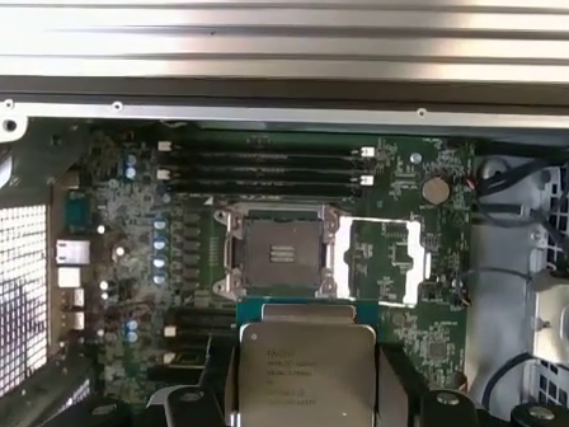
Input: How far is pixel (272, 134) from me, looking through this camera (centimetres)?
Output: Close to 37.8 centimetres.
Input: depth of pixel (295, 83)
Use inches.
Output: Its depth is about 9.0 inches.
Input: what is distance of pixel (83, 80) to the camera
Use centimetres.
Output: 22.5 centimetres from the camera.
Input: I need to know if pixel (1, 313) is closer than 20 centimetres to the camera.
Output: No.
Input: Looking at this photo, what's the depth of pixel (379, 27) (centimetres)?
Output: 39.5 centimetres, roughly.
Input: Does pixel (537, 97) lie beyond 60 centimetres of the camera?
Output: No.
